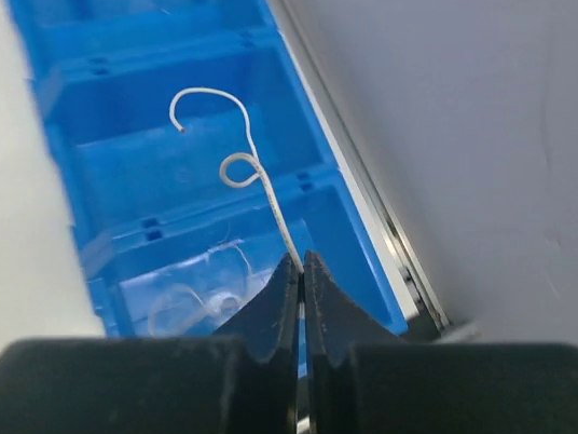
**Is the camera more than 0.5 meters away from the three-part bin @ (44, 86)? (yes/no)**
No

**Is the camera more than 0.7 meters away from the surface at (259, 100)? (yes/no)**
No

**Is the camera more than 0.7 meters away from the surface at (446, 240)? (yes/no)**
No

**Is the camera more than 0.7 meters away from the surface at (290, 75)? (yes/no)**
No

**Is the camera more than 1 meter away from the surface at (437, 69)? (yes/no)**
No

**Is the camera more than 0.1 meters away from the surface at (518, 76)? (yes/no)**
Yes

